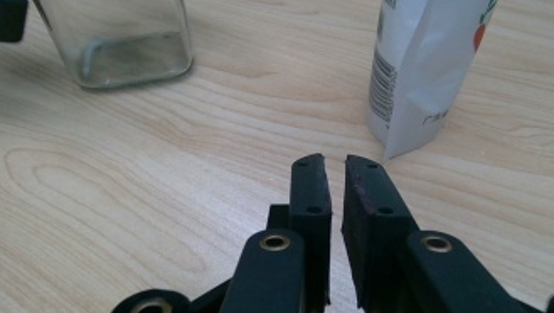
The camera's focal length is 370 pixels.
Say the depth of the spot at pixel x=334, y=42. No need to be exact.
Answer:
27 centimeters
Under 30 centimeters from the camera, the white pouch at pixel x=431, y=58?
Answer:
yes
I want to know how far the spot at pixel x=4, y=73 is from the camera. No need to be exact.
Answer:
24 centimeters
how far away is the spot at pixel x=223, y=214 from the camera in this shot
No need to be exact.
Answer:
16 centimeters
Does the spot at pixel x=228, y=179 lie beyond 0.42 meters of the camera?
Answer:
no
